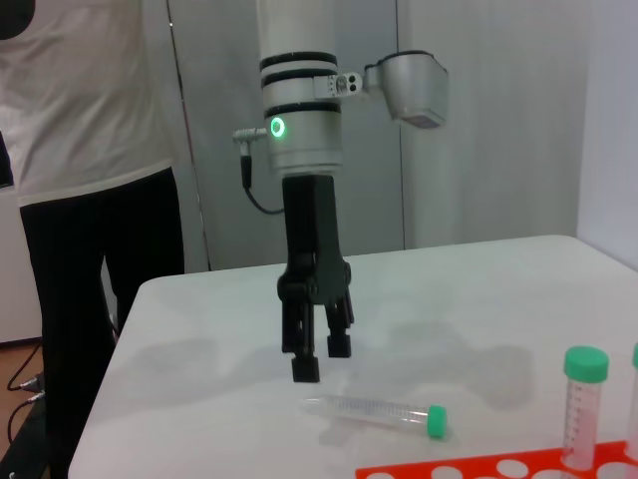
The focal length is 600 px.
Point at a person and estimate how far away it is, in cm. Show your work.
Pixel: (90, 201)
Edges: (26, 240), (180, 217)
Apparent size = √((180 - 26)² + (240 - 217)²) = 156 px
Actual size ≈ 27.9 cm
Depth = focal length × actual size / apparent size = 600 × 27.9 / 156 = 107.3 cm
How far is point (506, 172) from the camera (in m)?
1.195
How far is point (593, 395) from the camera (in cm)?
31.6
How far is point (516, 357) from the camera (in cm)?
56.0
